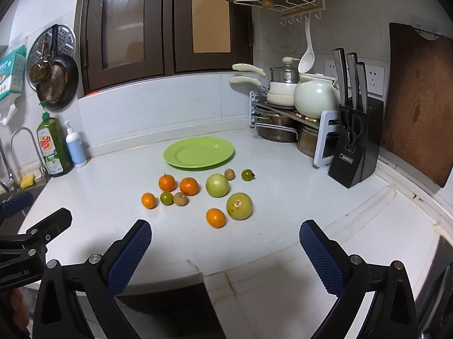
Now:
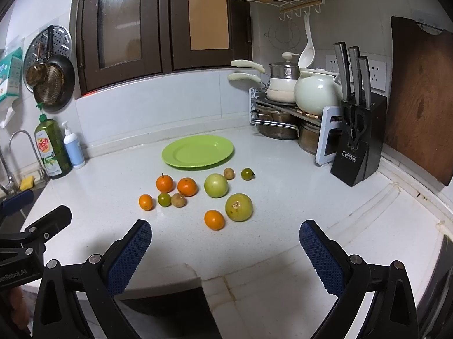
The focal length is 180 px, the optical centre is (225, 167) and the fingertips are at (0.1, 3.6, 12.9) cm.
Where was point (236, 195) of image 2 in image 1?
[237, 194]
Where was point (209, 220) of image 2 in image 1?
[211, 218]
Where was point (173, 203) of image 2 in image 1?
[176, 201]
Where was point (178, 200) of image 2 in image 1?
[180, 198]
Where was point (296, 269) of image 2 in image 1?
[295, 265]
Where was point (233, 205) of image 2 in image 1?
[234, 203]
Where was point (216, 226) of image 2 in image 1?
[218, 224]
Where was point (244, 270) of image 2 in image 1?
[244, 266]
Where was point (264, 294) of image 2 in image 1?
[264, 288]
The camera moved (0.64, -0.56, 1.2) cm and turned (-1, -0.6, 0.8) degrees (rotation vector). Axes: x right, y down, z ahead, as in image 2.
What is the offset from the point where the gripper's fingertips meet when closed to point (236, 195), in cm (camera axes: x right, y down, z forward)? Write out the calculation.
Same point in image 1: (237, 194)
Lens distortion: small
Corrected for the turn = (237, 194) rotated by (1, 0.6, -0.8) degrees = (239, 191)
Disparity in y = 191 - 195 = -4 px, too small to triangulate
Estimated depth: about 30.6 cm
Right of the camera = (x - centre x) * depth / focal length = (236 - 225) * 30.6 / 180 = 1.9 cm
Down from the camera = (y - centre y) * depth / focal length = (195 - 167) * 30.6 / 180 = 4.8 cm
Offset = (right, down, depth) - fingertips = (1.9, 4.8, 30.6) - (0.1, 3.6, 12.9) = (1.8, 1.2, 17.7) cm
Between the fingers? no
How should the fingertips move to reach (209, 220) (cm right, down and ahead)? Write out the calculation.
Same point in image 1: (211, 218)
Lens distortion: small
Corrected for the turn = (211, 218) rotated by (1, 0.6, -0.8) degrees = (214, 215)
Disparity in x = 214 - 209 = 5 px, too small to triangulate
Estimated depth: about 28.8 cm
Right of the camera: about -2.6 cm
Down from the camera: about 8.8 cm
Offset = (right, down, depth) - fingertips = (-2.6, 8.8, 28.8) - (0.1, 3.6, 12.9) = (-2.7, 5.2, 15.9) cm
Between the fingers? no
